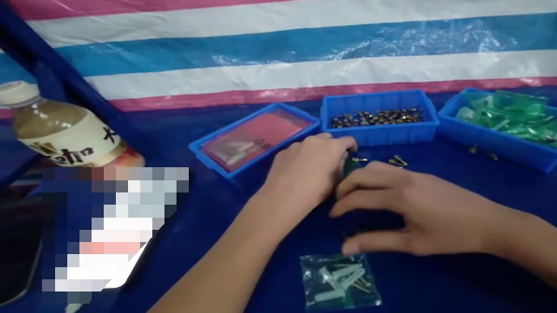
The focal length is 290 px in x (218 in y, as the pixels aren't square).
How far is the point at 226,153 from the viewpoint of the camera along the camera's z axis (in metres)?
0.375

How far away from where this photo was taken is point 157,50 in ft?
1.603

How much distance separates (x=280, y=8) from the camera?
0.411 meters

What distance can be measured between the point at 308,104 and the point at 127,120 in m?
0.367

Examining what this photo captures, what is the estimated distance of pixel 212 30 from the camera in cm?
44.9

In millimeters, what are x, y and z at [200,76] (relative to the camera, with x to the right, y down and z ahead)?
(-134, -185, 527)

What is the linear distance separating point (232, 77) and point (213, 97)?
0.200 feet

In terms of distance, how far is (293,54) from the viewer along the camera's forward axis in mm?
481

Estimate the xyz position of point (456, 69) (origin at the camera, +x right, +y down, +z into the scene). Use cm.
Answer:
(29.7, -18.9, 42.2)

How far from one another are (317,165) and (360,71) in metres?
0.278

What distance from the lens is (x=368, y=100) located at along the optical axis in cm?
40.6

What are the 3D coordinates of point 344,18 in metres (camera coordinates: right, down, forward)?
(0.100, -0.285, 0.410)

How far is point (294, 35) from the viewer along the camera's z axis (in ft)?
1.491

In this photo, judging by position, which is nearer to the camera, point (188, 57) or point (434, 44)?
point (434, 44)

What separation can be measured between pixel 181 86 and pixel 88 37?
154mm

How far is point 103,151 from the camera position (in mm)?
396

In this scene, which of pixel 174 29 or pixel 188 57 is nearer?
pixel 174 29

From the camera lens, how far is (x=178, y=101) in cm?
55.7

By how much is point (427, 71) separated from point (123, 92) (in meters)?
0.532

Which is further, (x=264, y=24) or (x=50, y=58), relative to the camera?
(x=50, y=58)

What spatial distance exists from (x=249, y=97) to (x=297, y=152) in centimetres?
27.8
